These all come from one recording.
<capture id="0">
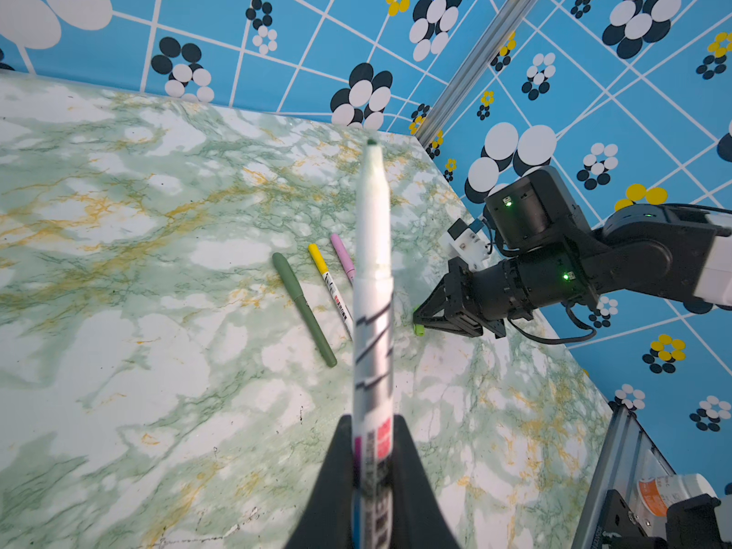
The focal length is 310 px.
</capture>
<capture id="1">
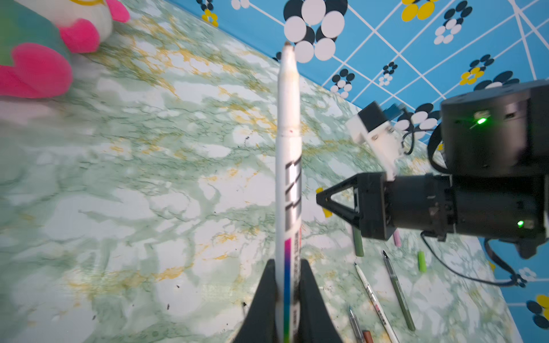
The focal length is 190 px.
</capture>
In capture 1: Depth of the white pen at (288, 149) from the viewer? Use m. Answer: About 0.066 m
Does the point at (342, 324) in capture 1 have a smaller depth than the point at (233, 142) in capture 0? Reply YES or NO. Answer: YES
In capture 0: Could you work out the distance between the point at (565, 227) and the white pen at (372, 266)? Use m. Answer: About 0.280 m
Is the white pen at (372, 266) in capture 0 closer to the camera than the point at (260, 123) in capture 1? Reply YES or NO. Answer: YES
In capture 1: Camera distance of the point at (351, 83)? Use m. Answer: About 0.585 m
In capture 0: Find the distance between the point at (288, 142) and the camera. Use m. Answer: About 0.496 m
